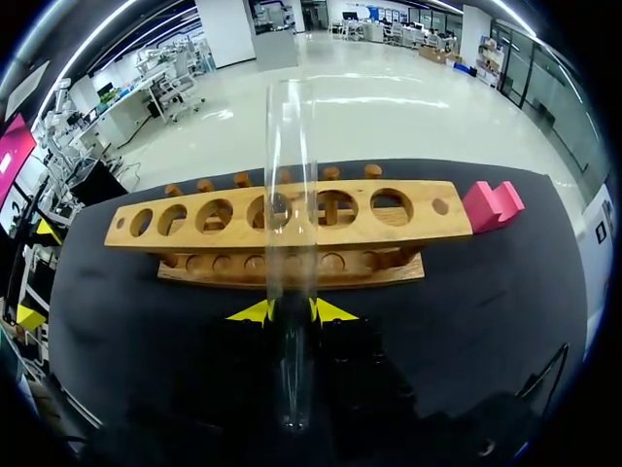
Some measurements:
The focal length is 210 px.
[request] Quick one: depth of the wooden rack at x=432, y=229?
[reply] 8.2cm
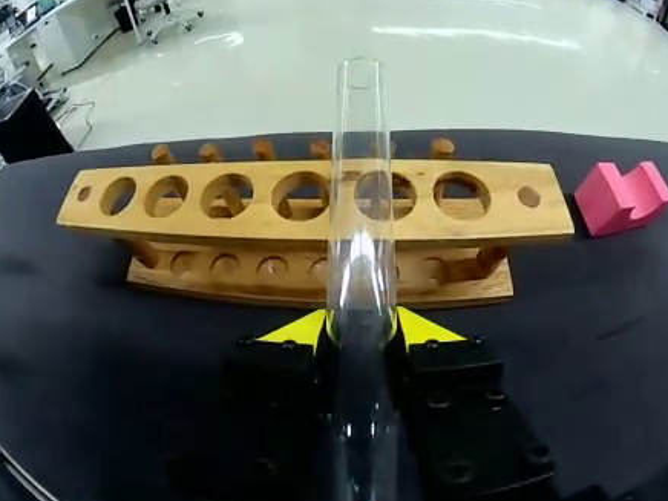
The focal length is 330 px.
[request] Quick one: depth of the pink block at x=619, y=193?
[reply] 15.3cm
